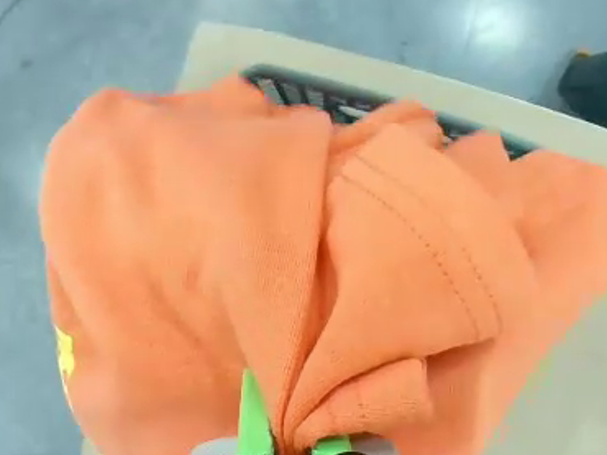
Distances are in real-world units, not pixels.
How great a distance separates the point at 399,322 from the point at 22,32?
1.643 m

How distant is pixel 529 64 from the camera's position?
52.35 inches

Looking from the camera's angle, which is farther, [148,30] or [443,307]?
[148,30]

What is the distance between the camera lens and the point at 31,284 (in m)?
1.438

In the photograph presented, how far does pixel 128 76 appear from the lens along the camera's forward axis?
1.420 metres

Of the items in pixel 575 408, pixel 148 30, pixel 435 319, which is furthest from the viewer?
pixel 148 30

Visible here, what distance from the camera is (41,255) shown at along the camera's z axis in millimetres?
1436

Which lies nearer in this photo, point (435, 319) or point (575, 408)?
point (435, 319)

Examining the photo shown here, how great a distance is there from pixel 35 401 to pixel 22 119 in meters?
0.759

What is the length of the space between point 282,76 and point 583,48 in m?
1.224

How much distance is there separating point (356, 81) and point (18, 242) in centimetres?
125.0

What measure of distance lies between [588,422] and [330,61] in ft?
1.297

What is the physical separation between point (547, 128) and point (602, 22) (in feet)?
3.559

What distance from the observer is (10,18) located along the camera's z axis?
1451mm

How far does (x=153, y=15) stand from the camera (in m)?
1.416

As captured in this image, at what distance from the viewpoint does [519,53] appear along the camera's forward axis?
1.333 m

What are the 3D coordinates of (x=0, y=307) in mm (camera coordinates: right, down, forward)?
(-812, 219, 1445)

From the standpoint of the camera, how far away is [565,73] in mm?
1223

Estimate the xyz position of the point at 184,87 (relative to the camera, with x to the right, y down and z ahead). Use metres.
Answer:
(-0.105, -0.123, 0.506)

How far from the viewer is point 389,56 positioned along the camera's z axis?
1.364 m

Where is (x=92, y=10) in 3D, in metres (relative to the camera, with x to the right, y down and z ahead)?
(-0.556, -0.572, 1.431)

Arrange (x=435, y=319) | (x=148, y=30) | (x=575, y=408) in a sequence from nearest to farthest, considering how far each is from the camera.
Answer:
(x=435, y=319)
(x=575, y=408)
(x=148, y=30)
